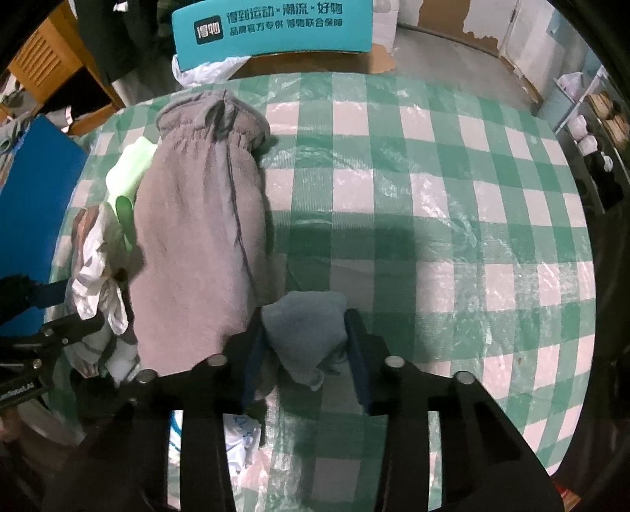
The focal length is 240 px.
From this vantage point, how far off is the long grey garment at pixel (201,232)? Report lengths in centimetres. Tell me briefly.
About 13.6 cm from the camera.
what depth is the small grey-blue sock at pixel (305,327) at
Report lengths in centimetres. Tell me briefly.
It's about 10.8 cm away.
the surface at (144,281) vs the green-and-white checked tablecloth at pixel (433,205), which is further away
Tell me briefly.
Looks like the green-and-white checked tablecloth at pixel (433,205).
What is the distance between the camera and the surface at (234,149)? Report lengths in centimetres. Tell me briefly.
It's about 13.9 cm away.
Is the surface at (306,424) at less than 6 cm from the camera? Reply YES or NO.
NO.
